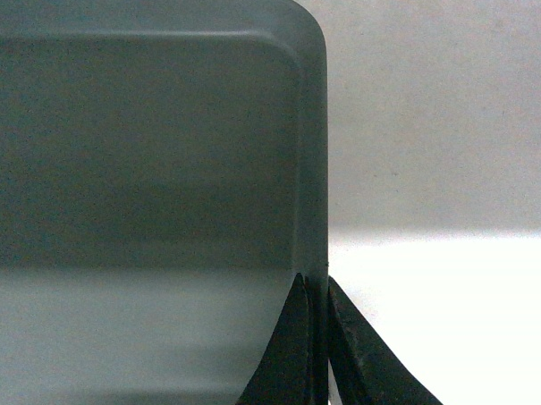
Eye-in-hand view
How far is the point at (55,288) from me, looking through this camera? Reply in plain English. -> The picture puts the point at (55,288) at a depth of 109 millimeters.
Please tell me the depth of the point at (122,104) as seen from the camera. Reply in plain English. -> In this image, the depth of the point at (122,104) is roughly 142 millimeters.
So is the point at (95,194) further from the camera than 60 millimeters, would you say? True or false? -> True.
